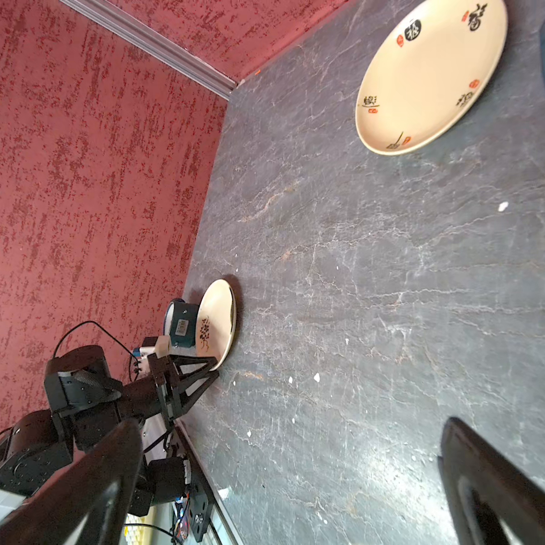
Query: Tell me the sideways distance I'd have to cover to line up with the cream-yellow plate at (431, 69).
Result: 152 mm right.
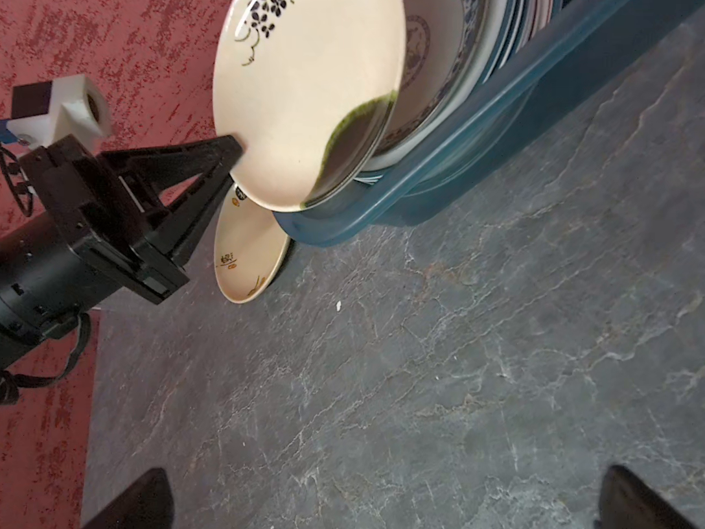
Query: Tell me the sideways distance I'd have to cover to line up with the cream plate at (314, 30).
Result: 34 mm left.
